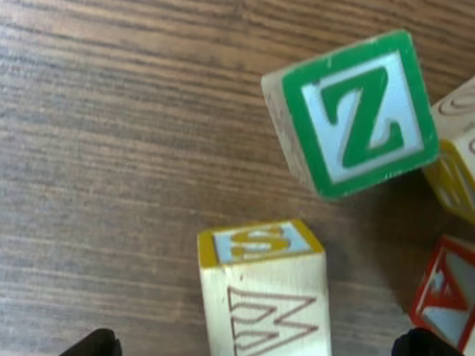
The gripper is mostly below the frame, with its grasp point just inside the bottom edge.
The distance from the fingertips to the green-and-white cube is six centimetres.
